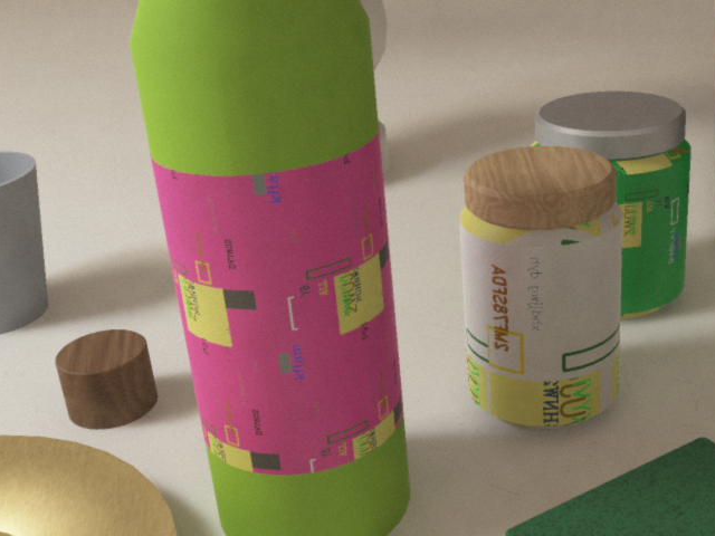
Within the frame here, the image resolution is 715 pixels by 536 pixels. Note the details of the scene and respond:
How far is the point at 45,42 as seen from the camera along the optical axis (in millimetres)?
1322

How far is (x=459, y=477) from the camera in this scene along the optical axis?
1.309 feet

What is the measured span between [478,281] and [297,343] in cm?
10.7

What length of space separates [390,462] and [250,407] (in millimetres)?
61

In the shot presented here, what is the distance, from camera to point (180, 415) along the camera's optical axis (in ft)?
1.514

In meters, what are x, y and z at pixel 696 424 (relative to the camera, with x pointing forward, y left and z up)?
(0.415, -0.144, -0.067)

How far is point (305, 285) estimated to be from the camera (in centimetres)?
31.6

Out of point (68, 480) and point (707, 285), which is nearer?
point (68, 480)

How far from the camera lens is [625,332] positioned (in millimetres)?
492

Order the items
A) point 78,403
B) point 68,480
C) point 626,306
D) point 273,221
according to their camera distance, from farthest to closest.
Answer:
1. point 626,306
2. point 78,403
3. point 68,480
4. point 273,221

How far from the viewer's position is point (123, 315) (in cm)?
56.3

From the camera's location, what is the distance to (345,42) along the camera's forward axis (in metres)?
0.298

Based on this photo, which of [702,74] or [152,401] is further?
[702,74]

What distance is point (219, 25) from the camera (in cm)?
28.4

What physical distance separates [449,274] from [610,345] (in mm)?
171

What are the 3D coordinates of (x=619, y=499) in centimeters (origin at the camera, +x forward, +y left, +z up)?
(32.8, -8.7, -7.7)

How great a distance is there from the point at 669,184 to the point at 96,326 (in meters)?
0.313
